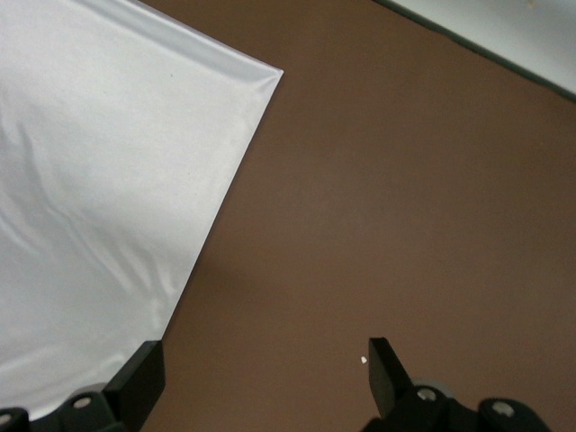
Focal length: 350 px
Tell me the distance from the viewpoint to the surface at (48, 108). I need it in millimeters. Around 506 mm.
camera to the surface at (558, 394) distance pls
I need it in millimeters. Around 571 mm.
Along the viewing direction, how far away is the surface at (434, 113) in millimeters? Around 552 mm.
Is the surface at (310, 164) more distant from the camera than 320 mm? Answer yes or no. Yes.
